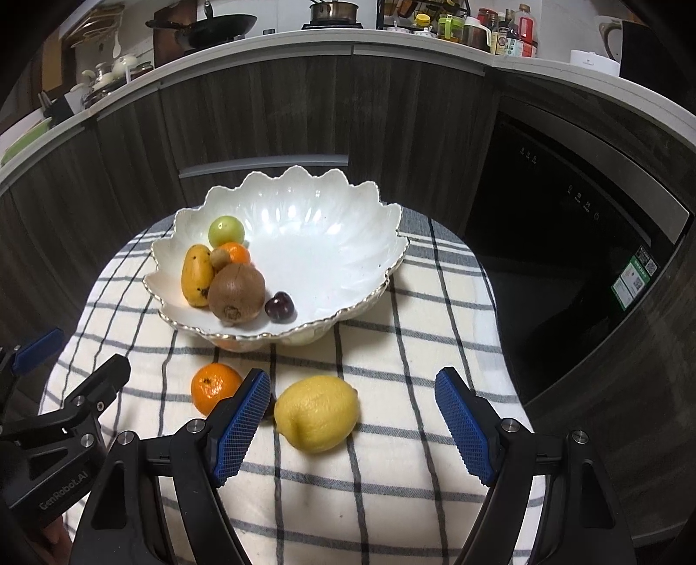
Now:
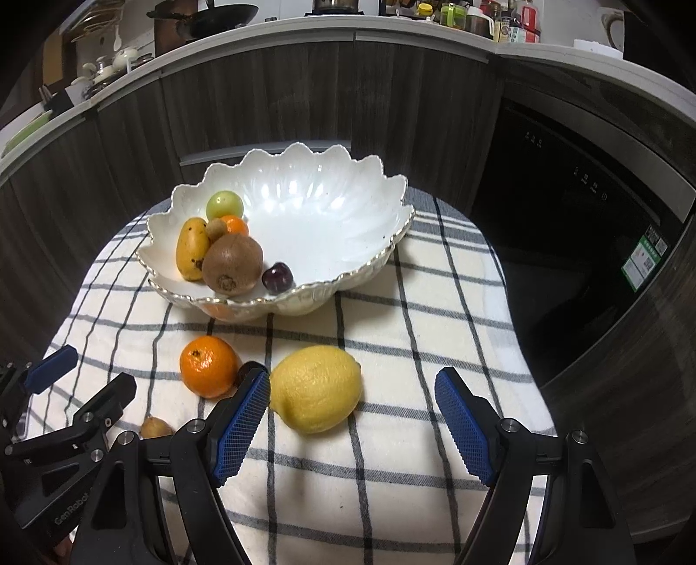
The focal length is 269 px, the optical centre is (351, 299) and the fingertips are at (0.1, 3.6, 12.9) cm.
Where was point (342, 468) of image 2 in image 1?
[342, 482]
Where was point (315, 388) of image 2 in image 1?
[317, 415]
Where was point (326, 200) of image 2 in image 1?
[324, 224]
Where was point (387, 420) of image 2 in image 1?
[382, 439]
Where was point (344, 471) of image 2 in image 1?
[343, 484]
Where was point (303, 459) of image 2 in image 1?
[306, 474]
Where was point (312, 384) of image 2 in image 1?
[315, 412]
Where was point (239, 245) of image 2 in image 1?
[243, 277]
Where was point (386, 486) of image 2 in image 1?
[380, 498]
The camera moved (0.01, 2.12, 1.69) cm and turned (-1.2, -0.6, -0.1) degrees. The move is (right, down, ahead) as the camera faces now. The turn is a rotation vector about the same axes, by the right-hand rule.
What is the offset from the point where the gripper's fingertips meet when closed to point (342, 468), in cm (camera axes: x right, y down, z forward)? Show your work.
Same point in image 1: (342, 482)
Lens distortion: too large to triangulate
Estimated depth ~ 15.5 cm
Right of the camera ~ -0.6 cm
Down from the camera ~ 11.4 cm
From the fingertips = (right, down, depth) - fingertips = (-0.6, 11.4, 15.5) - (0.1, 3.6, 12.9) = (-0.7, 7.8, 2.6) cm
If I closed now, would that point be between the fingertips? no
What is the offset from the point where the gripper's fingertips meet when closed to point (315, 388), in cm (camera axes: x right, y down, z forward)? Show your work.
Same point in image 1: (317, 415)
Lens distortion: too large to triangulate
Estimated depth ~ 14.4 cm
Right of the camera ~ -2.1 cm
Down from the camera ~ 5.0 cm
From the fingertips = (right, down, depth) - fingertips = (-2.1, 5.0, 14.4) - (0.1, 3.6, 12.9) = (-2.2, 1.4, 1.5) cm
If I closed now, would that point be between the fingertips? maybe
